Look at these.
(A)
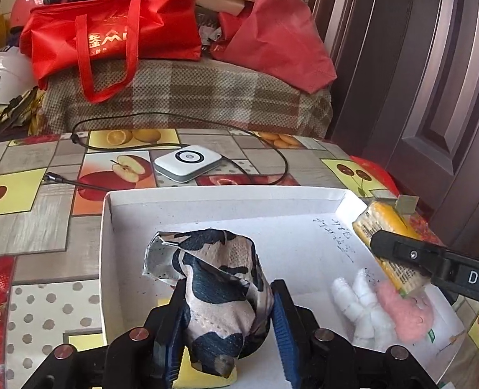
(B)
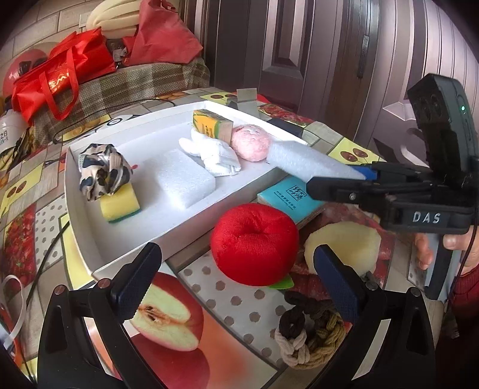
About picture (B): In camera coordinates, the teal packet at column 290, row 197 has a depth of 7.1 inches.
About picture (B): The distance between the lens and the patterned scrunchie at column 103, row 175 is 5.4 inches.
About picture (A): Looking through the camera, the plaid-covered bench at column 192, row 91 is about 21.2 inches away.
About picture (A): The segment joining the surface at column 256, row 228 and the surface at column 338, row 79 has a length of 24.8 inches.
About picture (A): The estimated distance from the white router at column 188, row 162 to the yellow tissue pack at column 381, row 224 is 10.1 inches.
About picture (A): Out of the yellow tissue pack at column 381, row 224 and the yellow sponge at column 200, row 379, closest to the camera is the yellow sponge.
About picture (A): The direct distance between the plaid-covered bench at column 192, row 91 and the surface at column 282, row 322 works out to 21.5 inches.
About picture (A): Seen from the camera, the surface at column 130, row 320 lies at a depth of 6.0 inches.
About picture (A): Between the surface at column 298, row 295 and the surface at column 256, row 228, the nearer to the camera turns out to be the surface at column 298, row 295.
